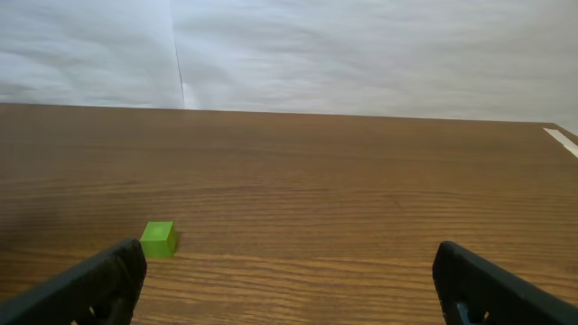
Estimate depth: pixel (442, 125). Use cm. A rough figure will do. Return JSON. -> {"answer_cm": 61}
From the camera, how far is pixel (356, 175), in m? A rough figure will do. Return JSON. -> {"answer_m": 0.44}
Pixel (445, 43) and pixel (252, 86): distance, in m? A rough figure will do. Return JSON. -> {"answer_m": 0.38}
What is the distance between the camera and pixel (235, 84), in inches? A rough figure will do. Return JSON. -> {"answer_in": 24}
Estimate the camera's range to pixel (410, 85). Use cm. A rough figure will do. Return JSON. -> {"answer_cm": 60}
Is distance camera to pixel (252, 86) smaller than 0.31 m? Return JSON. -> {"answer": false}
